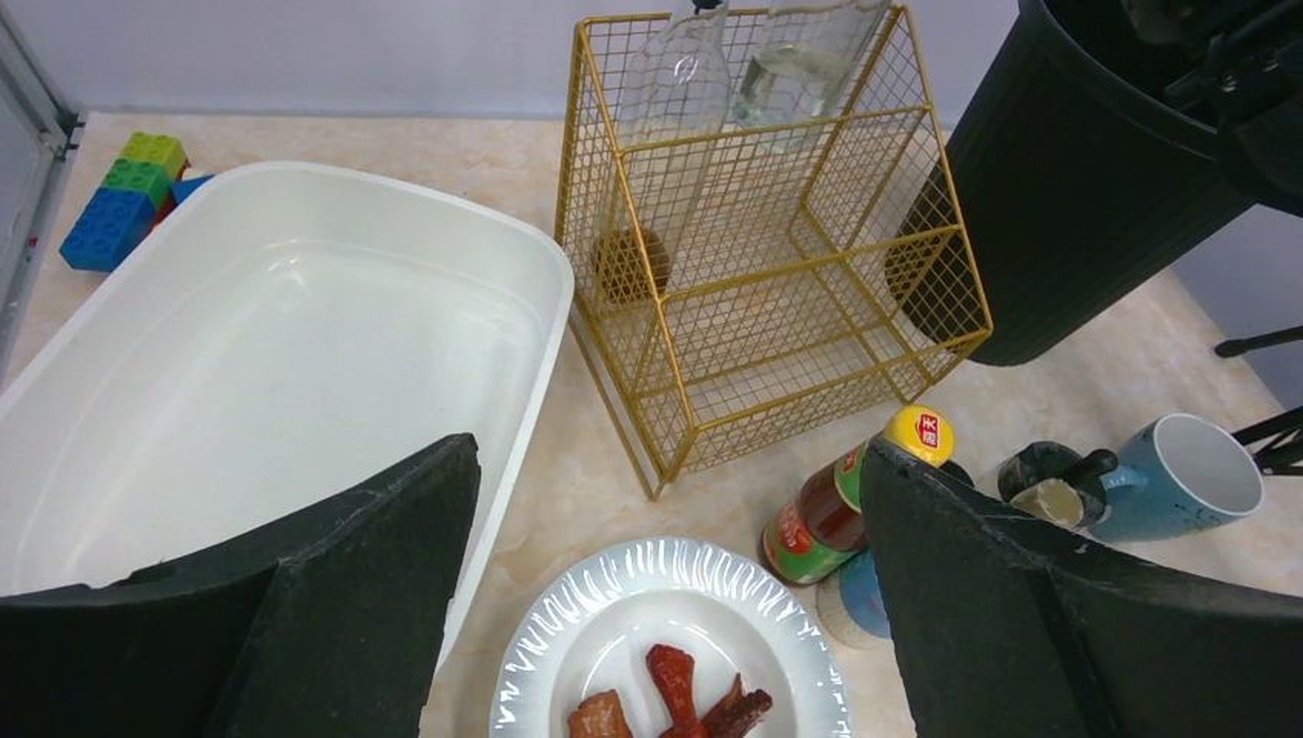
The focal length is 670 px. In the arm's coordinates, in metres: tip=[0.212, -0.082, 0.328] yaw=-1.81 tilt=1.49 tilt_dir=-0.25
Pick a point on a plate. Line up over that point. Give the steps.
Plate: pixel (676, 592)
Where the gripper would land: (566, 689)
Gap right in the picture ≈ 0.065 m
Gap up in the picture ≈ 0.058 m
Picture right, in the arm's axes = (cos(yaw), sin(yaw)) = (cos(-1.81), sin(-1.81)) = (-0.237, -0.972)
Picture up, in the arm's axes = (-sin(yaw), cos(yaw)) = (0.972, -0.237)
Move = gap right × picture right + gap up × picture up = 0.065 × (-0.237, -0.972) + 0.058 × (0.972, -0.237) = (0.041, -0.077) m
Target = tip + move = (0.212, -0.082) + (0.041, -0.077) = (0.253, -0.159) m
Length of the move = √(0.041² + (-0.077)²) = 0.087 m
Lined up before the move (within 0.02 m)? 0.087 ≥ 0.02, so no
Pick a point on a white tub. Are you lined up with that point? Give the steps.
White tub: pixel (323, 326)
Where the gripper would land: (566, 689)
Gap right in the picture ≈ -0.206 m
Gap up in the picture ≈ 0.248 m
Picture right, in the arm's axes = (cos(yaw), sin(yaw)) = (cos(-1.81), sin(-1.81)) = (-0.237, -0.972)
Picture up, in the arm's axes = (-sin(yaw), cos(yaw)) = (0.972, -0.237)
Move = gap right × picture right + gap up × picture up = -0.206 × (-0.237, -0.972) + 0.248 × (0.972, -0.237) = (0.290, 0.141) m
Target = tip + move = (0.212, -0.082) + (0.290, 0.141) = (0.502, 0.059) m
Length of the move = √(0.290² + 0.141²) = 0.322 m
Lined up (within 0.02 m)? 0.322 ≥ 0.02, so no
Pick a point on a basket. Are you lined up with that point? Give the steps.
Basket: pixel (749, 339)
Where the gripper would land: (566, 689)
Gap right in the picture ≈ 0.137 m
Gap up in the picture ≈ 0.292 m
Picture right, in the arm's axes = (cos(yaw), sin(yaw)) = (cos(-1.81), sin(-1.81)) = (-0.237, -0.972)
Picture up, in the arm's axes = (-sin(yaw), cos(yaw)) = (0.972, -0.237)
Move = gap right × picture right + gap up × picture up = 0.137 × (-0.237, -0.972) + 0.292 × (0.972, -0.237) = (0.251, -0.202) m
Target = tip + move = (0.212, -0.082) + (0.251, -0.202) = (0.463, -0.284) m
Length of the move = √(0.251² + (-0.202)²) = 0.322 m
Lined up (within 0.02 m)? 0.322 ≥ 0.02, so no
